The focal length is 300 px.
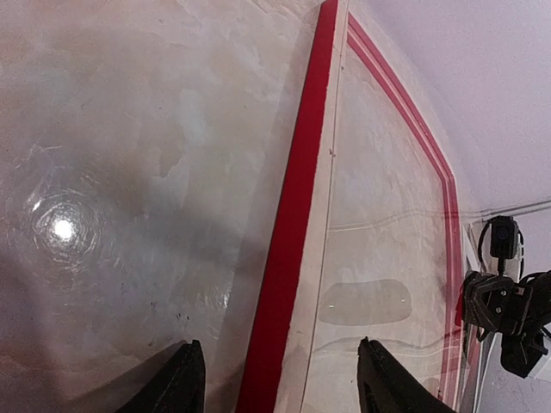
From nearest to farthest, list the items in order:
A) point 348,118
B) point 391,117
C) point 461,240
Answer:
1. point 348,118
2. point 391,117
3. point 461,240

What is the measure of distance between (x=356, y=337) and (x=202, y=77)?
0.557 ft

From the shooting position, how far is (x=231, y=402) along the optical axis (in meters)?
0.10

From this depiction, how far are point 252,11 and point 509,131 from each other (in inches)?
26.08

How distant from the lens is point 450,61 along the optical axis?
1.430 ft

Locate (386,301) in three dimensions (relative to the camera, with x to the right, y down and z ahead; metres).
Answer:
(0.082, 0.070, 0.209)

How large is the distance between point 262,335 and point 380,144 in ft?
0.66

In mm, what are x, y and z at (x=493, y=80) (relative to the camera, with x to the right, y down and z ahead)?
(412, -240, 438)

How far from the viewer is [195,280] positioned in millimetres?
106

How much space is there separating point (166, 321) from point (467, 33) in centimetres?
55.7

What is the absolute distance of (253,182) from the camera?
136 mm

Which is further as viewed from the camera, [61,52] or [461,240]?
[461,240]

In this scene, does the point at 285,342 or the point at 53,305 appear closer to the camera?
the point at 53,305

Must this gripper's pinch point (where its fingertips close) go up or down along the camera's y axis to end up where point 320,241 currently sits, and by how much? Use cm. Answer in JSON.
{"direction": "up", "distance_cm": 3.6}

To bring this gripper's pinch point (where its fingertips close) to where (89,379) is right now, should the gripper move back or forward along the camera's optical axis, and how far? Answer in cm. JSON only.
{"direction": "back", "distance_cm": 2.4}

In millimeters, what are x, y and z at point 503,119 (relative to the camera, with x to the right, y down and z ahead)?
(491, -190, 512)

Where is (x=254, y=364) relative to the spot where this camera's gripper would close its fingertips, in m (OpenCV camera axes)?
(-0.010, 0.012, 0.016)

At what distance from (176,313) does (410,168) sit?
0.941ft

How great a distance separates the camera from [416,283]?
10.32 inches

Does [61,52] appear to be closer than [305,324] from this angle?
Yes

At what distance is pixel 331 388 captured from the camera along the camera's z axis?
14.8 centimetres

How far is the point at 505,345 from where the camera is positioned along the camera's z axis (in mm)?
279

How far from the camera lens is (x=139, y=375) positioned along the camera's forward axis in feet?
0.27

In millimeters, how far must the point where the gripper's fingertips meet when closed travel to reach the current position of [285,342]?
13

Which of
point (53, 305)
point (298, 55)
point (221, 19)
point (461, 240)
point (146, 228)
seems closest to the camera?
point (53, 305)

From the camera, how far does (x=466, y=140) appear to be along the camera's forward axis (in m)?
0.60

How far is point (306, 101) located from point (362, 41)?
14.6 centimetres
